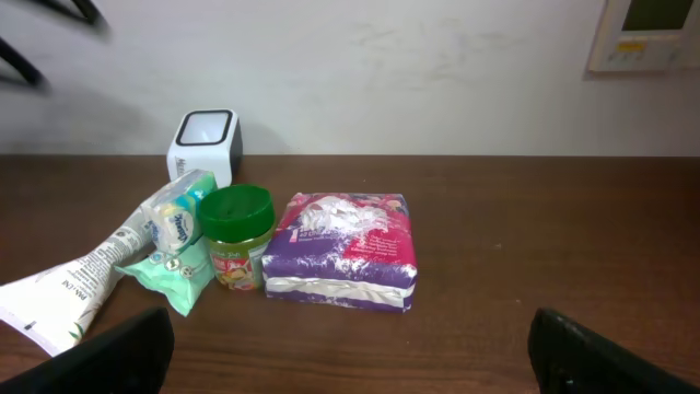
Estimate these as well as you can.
Query: Is the gripper's horizontal pixel coordinate smaller or larger than the tube's, when x is measured from the left edge of the camera image?
Result: Larger
Query: If you cut the photo vertically between the green lid and the tube, would the tube be on the left-hand piece?
Result: Yes
Query: If someone accidentally deleted half the image and the green lid vanished, which half went, left or right?
Result: Left
Query: If you index the photo as a matrix with rows counted from the top, does the tube sit in an earlier row than the green lid?
Result: No
